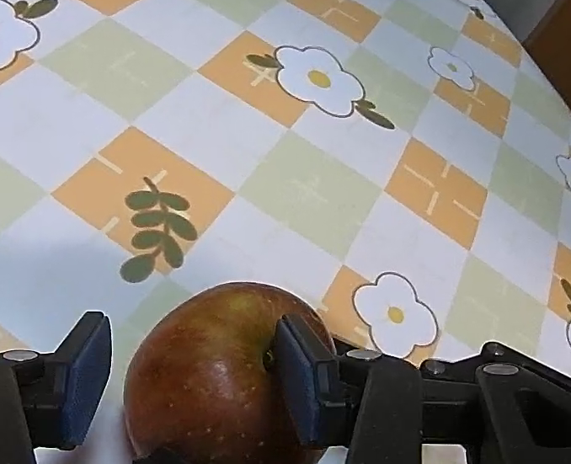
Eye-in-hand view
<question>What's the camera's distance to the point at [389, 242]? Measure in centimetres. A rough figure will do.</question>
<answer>Roughly 29 cm</answer>
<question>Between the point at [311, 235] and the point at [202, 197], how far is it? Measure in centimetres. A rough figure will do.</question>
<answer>Roughly 5 cm</answer>
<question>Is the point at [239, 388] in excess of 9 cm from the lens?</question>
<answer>Yes</answer>
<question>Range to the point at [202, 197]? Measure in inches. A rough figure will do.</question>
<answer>Roughly 10 in</answer>
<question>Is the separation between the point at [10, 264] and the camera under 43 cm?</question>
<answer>Yes</answer>
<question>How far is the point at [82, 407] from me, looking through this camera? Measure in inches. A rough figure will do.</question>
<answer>Roughly 4 in</answer>
